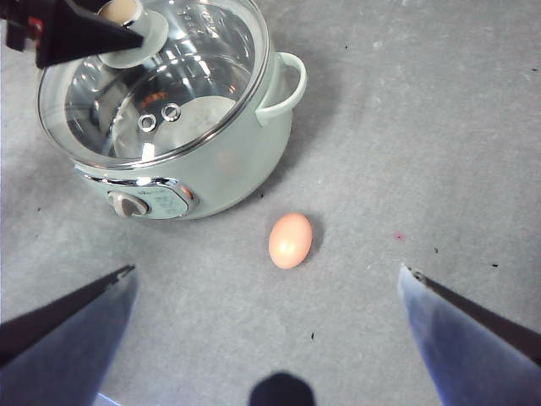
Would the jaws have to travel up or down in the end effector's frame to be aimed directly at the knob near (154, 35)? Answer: Move up.
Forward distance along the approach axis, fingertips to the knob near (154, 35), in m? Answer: 0.257 m more.
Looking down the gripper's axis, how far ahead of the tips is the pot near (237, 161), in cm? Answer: 24.1 cm in the pointing direction.
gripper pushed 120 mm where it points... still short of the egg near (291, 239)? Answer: Yes
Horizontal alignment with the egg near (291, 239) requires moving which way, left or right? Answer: From what I can see, right.
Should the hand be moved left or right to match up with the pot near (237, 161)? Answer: I'd say left.
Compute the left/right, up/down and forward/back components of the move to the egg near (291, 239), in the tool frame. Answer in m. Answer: Measured from the fingertips in the gripper's own frame, the egg near (291, 239) lies 0.015 m to the right, 0.100 m down and 0.223 m forward.
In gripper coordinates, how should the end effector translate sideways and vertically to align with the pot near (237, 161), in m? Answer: The gripper should go 0.037 m to the left and 0.024 m down.
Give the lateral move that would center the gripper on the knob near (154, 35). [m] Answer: That's 0.109 m to the left.
